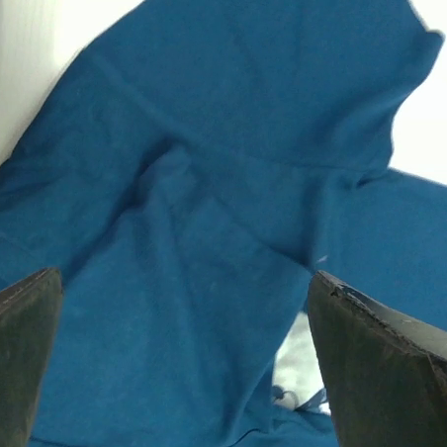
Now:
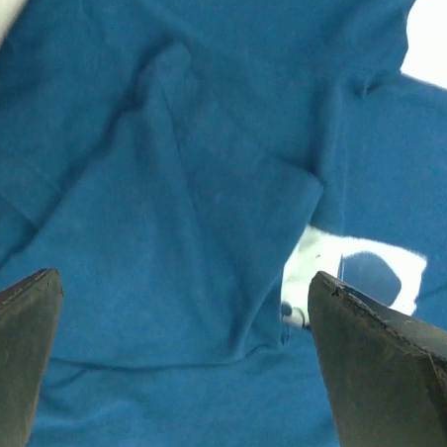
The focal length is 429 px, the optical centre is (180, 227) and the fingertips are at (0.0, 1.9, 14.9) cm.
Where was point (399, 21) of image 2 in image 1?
[384, 126]
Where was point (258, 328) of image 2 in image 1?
[251, 413]
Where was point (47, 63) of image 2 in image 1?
[56, 165]
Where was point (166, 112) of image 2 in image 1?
[165, 208]
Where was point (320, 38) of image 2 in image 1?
[312, 140]
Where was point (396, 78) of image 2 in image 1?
[384, 175]
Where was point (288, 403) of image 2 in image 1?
out of view
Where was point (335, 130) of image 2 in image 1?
[326, 222]
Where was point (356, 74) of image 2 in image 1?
[346, 173]
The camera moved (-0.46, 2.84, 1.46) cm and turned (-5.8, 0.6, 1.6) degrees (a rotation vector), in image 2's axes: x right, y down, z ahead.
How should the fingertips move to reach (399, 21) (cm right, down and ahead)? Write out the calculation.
Match in image 1: (384, 126)
Lens distortion: small
Corrected for the turn = (384, 126) rotated by (5.8, -0.6, -1.6) degrees = (381, 74)
Disparity in y = 74 − 21 = 53 px
Pixels from centre = 74 − 227 = -153 px
Depth = (focal length × move down − pixels from centre × move ahead) / disparity = (429 × 2.84 − (-153) × 1.46) / 53 = (1218.36 − (-223.38)) / 53 = 1441.74 / 53 = 27.2 cm
Right of the camera ≈ 14.1 cm
Down from the camera ≈ -13.3 cm
Offset = (right, down, depth) − fingertips = (14.1, -13.3, 27.2) − (0.0, 1.9, 14.9) = (14.1, -15.2, 12.3) cm
Would the fingertips close on that exact spot? no
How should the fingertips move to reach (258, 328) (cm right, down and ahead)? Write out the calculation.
Match in image 1: (251, 413)
Lens distortion: small
Corrected for the turn = (251, 413) rotated by (5.8, -0.6, -1.6) degrees = (248, 361)
Disparity in y = 361 − 328 = 33 px
Pixels from centre = 361 − 227 = 134 px
Depth = (focal length × move down − pixels from centre × move ahead) / disparity = (429 × 2.84 − 134 × 1.46) / 33 = (1218.36 − 195.64) / 33 = 1022.72 / 33 = 31.0 cm
Right of the camera = (x − centre x) × depth / focal length = (258 − 180) × 31.0 / 429 = 5.6 cm
Down from the camera = (y − centre y) × depth / focal length = (328 − 227) × 31.0 / 429 = 7.3 cm
Offset = (right, down, depth) − fingertips = (5.6, 7.3, 31.0) − (0.0, 1.9, 14.9) = (5.6, 5.4, 16.1) cm
Would the fingertips close on that exact spot? no
